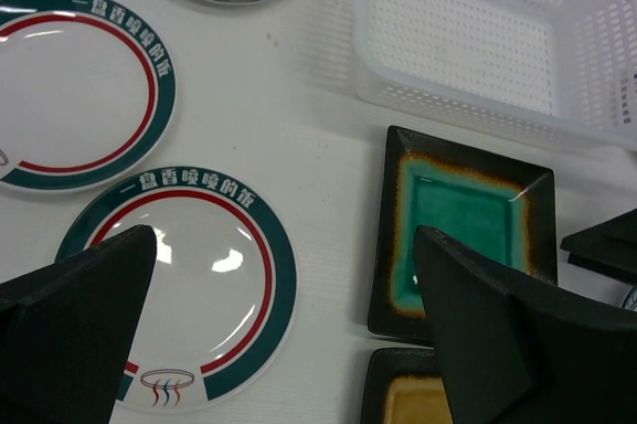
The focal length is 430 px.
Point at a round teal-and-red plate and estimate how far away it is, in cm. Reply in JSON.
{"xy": [180, 292], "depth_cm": 36.4}
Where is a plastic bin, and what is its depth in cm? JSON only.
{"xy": [496, 28], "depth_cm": 55.1}
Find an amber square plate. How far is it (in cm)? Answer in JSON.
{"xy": [418, 415], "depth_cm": 37.8}
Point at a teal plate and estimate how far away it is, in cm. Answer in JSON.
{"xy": [463, 214], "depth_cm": 44.9}
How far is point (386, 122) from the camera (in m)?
0.465
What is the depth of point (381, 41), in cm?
49.5
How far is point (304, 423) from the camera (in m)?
0.359
